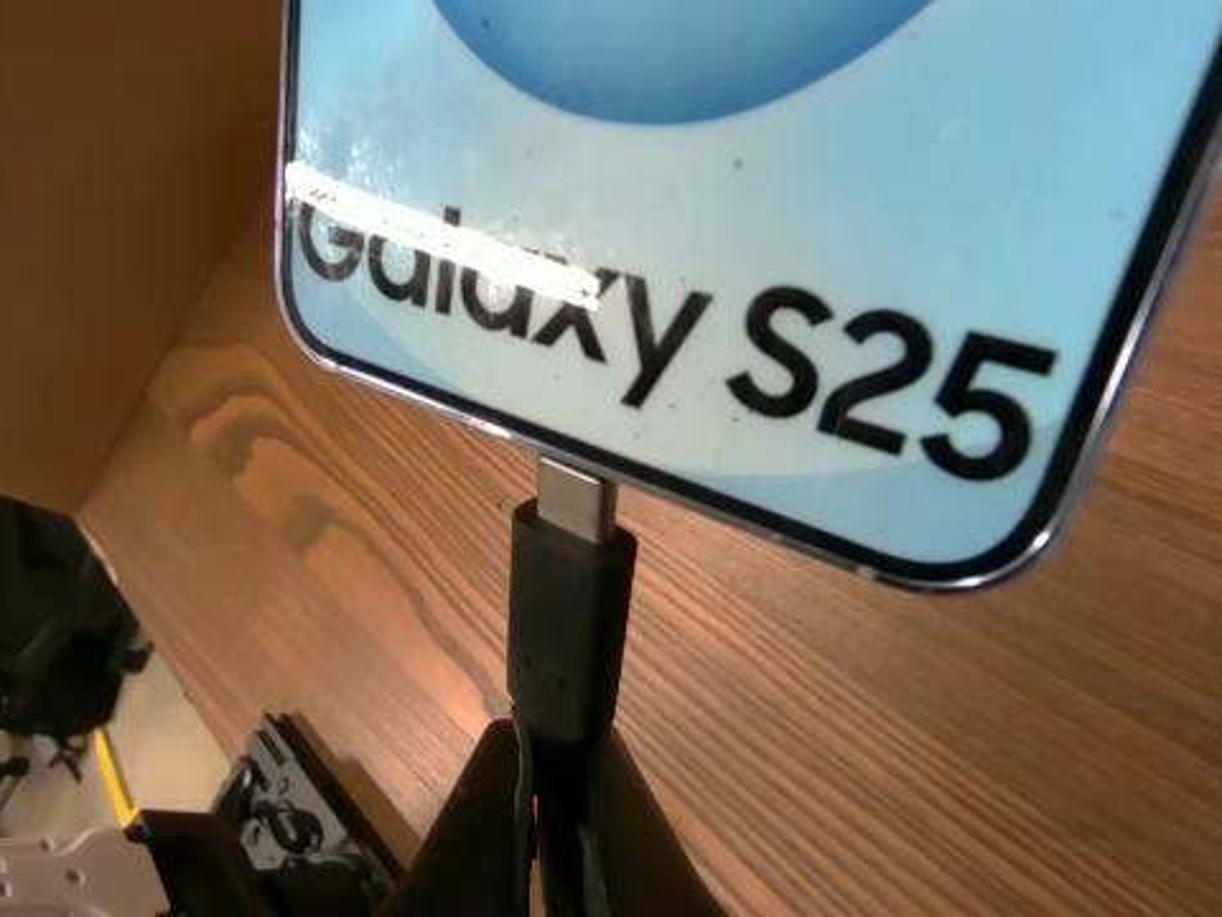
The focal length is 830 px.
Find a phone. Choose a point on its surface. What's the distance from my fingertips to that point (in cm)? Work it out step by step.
Where the fingertips would meet: at (552, 759), depth ≈ 9.5 cm
Phone: at (757, 243), depth ≈ 5.5 cm
Ahead = object depth - fingertip depth = 5.5 - 9.5 = -4.0 cm
Right of the fingertips ≈ 1.4 cm
Down from the fingertips ≈ -4.9 cm
Distance = sqrt(ahead^2 + right^2 + down^2) = sqrt((-4.0)^2 + 1.4^2 + (-4.9)^2) = 6.5 cm
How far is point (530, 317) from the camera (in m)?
0.066
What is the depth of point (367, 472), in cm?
58.1
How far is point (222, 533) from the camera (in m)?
0.656
